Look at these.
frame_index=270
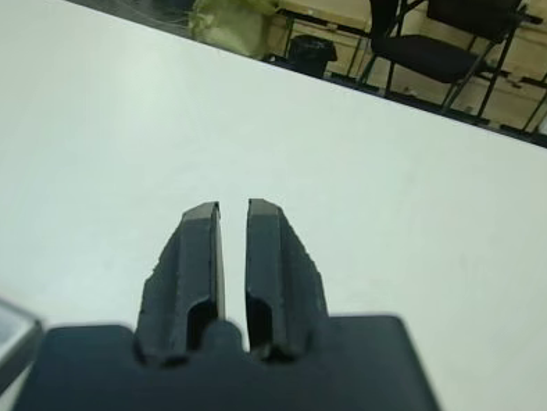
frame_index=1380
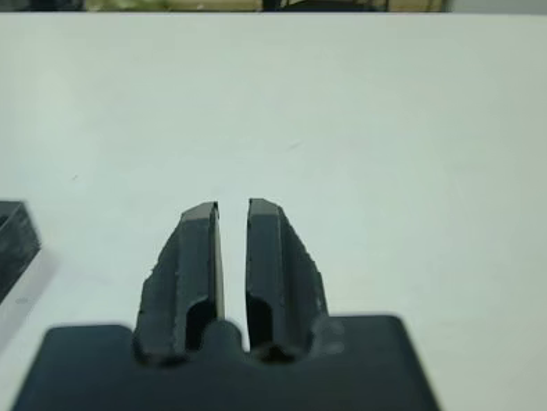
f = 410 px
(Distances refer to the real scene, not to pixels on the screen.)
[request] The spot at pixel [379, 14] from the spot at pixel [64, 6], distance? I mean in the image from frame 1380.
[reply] 348.6 cm
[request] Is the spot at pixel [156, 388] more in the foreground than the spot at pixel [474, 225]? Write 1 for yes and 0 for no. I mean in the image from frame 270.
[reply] 1
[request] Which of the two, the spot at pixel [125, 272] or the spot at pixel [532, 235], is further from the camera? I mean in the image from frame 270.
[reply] The spot at pixel [532, 235]
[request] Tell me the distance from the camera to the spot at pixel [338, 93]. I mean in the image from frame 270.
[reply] 60.9 cm
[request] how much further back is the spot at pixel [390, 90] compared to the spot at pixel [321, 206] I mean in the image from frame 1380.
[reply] 13.9 cm
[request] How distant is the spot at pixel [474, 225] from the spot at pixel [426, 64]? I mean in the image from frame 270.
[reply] 181.6 cm
